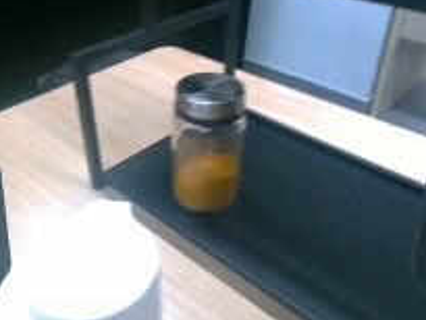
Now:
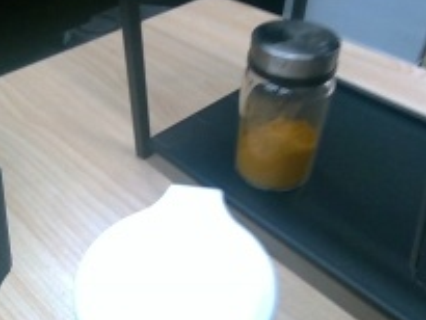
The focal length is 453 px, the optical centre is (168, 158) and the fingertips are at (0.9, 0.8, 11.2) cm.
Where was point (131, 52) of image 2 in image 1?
[83, 102]
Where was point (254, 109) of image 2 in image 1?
[185, 144]
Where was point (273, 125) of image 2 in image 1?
[204, 158]
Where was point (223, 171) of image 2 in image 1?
[163, 197]
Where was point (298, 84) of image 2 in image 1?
[215, 123]
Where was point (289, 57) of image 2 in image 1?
[205, 103]
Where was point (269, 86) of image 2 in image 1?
[192, 126]
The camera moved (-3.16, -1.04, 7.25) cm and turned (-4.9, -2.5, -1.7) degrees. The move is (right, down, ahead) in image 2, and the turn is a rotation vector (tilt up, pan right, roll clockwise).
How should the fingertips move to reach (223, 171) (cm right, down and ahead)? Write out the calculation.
Same point in image 1: (163, 197)
Lens distortion: small
With the camera's turn undone = (163, 197) rotated by (4.9, 2.5, 1.7) degrees = (182, 158)
Shift in x = 182 - 223 = -41 px
Pixels from centre = 182 - 168 = 14 px
Depth = (focal length × move right - pixels from centre × move ahead) / shift = (453 × (-3.16) - 14 × 7.25) / (-41) = (-1431.48 - 101.5) / (-41) = -1532.98 / (-41) = 37.4 cm
Right of the camera = (x - centre x) × depth / focal length = (223 - 168) × 37.4 / 453 = 4.5 cm
Down from the camera = (y - centre y) × depth / focal length = (171 - 158) × 37.4 / 453 = 1.1 cm
Offset = (right, down, depth) - fingertips = (4.5, 1.1, 37.4) - (0.9, 0.8, 11.2) = (3.6, 0.3, 26.2) cm
Between the fingers? no
